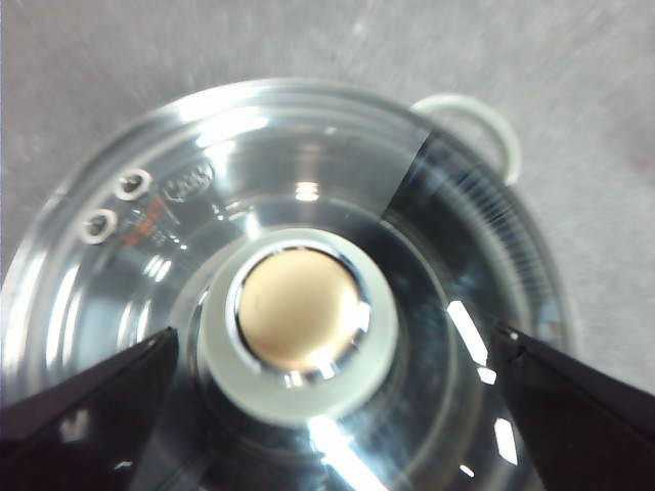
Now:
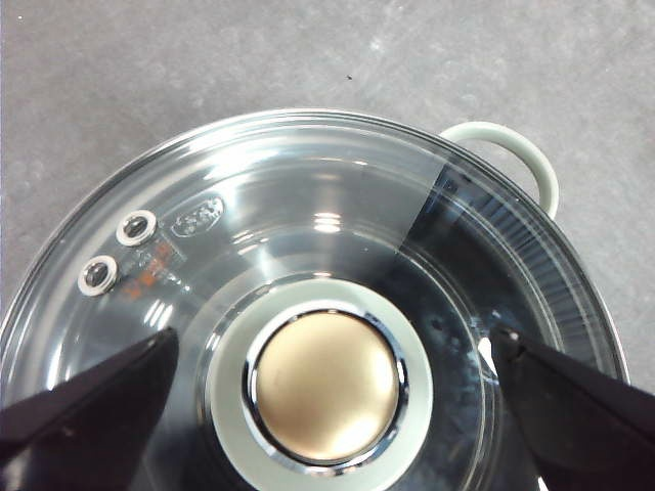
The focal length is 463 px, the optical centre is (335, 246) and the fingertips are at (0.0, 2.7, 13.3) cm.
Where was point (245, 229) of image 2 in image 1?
[234, 196]
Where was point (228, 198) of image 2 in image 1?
[217, 165]
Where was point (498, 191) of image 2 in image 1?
[476, 166]
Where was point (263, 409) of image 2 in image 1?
[246, 329]
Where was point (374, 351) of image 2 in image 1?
[342, 284]
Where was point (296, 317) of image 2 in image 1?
[274, 253]
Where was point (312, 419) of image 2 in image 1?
[288, 335]
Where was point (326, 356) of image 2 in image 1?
[300, 285]
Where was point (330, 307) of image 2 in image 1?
[305, 245]
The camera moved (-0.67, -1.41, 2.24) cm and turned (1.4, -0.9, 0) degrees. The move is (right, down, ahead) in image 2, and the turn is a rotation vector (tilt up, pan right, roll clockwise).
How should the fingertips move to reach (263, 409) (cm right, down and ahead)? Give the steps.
Same point in image 1: (246, 329)
Lens distortion: small
With the camera's turn undone = (246, 329) rotated by (-1.4, 0.9, 0) degrees = (253, 340)
Disparity in y = 340 - 409 = -69 px
Pixels from centre = 340 - 246 = 94 px
Depth = (focal length · move down - pixels from centre · move ahead) / disparity = (463 · (-1.41) - 94 · 2.24) / (-69) = (-652.83 - 210.56) / (-69) = -863.39 / (-69) = 12.5 cm
Right of the camera = (x - centre x) · depth / focal length = (263 - 335) · 12.5 / 463 = -1.9 cm
Down from the camera = (y - centre y) · depth / focal length = (409 - 246) · 12.5 / 463 = 4.4 cm
Offset = (right, down, depth) - fingertips = (-1.9, 4.4, 12.5) - (0.0, 2.7, 13.3) = (-1.9, 1.7, -0.8) cm
If I closed now, would that point be between the fingertips? maybe
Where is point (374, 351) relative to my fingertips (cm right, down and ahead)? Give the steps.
Same point in image 1: (342, 284)
Lens distortion: small
With the camera's turn undone = (342, 284) rotated by (-1.4, 0.9, 0) degrees = (349, 295)
Disparity in y = 295 - 351 = -56 px
Pixels from centre = 295 - 246 = 49 px
Depth = (focal length · move down - pixels from centre · move ahead) / disparity = (463 · (-1.41) - 49 · 2.24) / (-56) = (-652.83 - 109.76) / (-56) = -762.59 / (-56) = 13.6 cm
Right of the camera = (x - centre x) · depth / focal length = (374 - 335) · 13.6 / 463 = 1.1 cm
Down from the camera = (y - centre y) · depth / focal length = (351 - 246) · 13.6 / 463 = 3.1 cm
Offset = (right, down, depth) - fingertips = (1.1, 3.1, 13.6) - (0.0, 2.7, 13.3) = (1.1, 0.4, 0.3) cm
If I closed now, would that point be between the fingertips? yes
